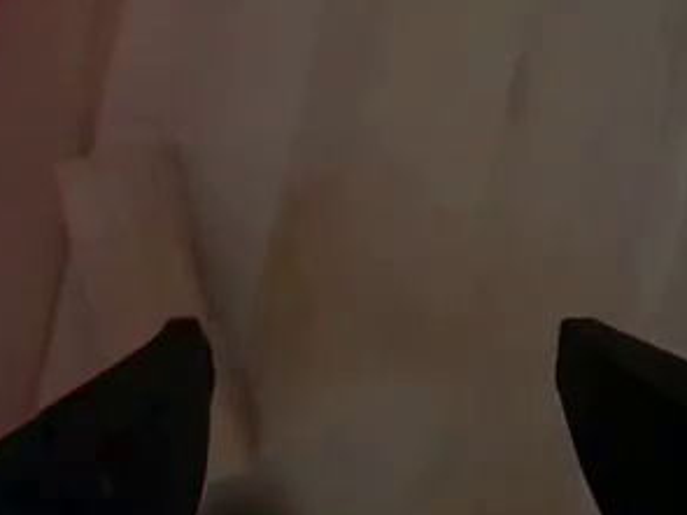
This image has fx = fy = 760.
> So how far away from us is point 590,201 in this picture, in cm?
17.6 centimetres
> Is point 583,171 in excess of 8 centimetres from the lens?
yes
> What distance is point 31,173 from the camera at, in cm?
17.7 centimetres
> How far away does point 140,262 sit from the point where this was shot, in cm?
17.7 centimetres
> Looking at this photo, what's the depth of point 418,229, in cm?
17.7 centimetres
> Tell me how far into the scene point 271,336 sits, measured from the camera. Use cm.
18.0 centimetres
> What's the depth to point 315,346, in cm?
18.0 centimetres
